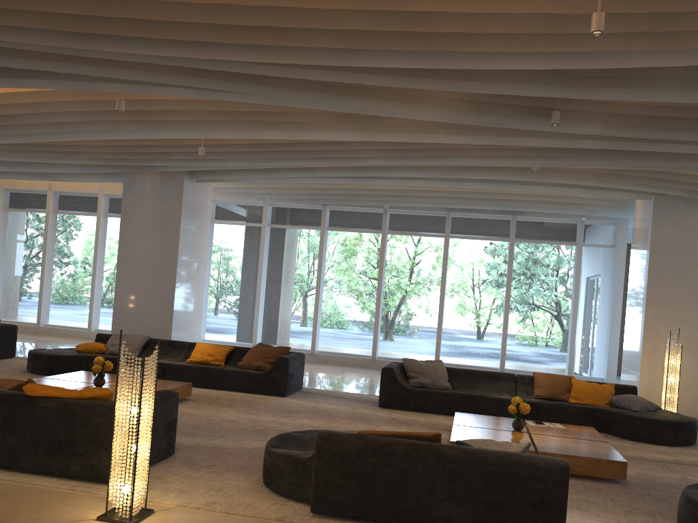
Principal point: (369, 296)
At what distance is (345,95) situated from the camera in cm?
623

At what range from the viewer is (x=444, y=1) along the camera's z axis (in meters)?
4.61

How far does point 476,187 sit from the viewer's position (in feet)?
33.3

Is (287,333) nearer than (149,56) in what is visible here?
No

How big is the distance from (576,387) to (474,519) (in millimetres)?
4992

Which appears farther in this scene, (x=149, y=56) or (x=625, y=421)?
(x=625, y=421)

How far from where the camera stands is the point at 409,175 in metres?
9.62

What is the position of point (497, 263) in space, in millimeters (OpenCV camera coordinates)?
(2741, -715, 13015)

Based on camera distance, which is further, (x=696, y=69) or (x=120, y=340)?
(x=696, y=69)

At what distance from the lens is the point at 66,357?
8817 millimetres

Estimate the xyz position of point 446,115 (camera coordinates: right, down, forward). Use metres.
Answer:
(0.81, -1.92, 6.41)

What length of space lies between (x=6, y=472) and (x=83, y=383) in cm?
289

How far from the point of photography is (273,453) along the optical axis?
4514 mm

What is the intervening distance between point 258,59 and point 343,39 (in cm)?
79

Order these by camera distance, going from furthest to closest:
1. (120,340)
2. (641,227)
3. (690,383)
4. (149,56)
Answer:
(641,227), (690,383), (149,56), (120,340)

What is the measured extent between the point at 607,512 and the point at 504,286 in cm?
858

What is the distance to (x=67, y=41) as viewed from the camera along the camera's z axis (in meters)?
5.29

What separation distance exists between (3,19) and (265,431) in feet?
14.7

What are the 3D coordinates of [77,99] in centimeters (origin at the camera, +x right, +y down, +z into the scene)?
(-389, -262, 803)

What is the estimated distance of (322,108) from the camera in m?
6.49

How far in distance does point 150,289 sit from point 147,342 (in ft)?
6.66

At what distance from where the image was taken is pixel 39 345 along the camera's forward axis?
12468 millimetres

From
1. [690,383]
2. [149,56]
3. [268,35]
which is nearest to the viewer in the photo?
[268,35]
